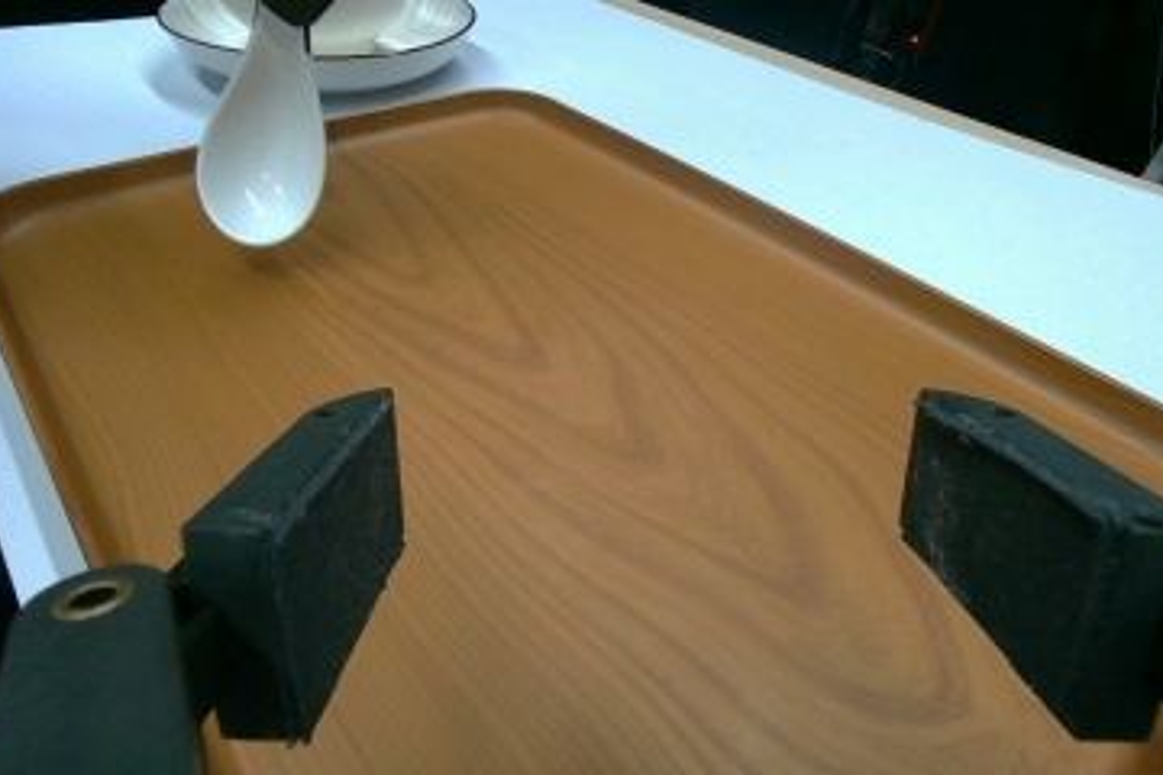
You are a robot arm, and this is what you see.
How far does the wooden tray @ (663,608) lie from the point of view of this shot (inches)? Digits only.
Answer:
6.3
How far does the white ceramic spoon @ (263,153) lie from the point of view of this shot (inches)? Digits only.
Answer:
9.7
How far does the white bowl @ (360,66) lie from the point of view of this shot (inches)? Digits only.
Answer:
14.3
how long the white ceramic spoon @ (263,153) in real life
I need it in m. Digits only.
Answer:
0.068
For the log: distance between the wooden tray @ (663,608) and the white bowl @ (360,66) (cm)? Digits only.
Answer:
32.8
